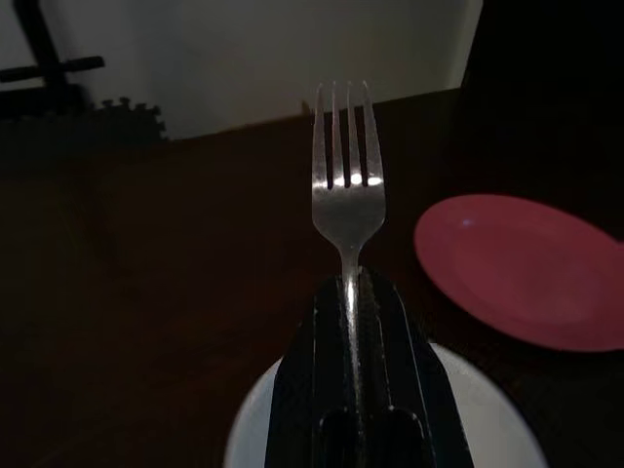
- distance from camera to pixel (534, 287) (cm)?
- 34.7 centimeters
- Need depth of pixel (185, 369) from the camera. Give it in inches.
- 10.9 inches
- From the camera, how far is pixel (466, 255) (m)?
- 0.373 meters
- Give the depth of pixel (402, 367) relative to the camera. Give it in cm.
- 7.1 centimeters
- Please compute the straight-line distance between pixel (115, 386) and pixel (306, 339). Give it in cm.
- 24.0 centimeters
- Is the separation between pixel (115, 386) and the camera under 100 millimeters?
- No
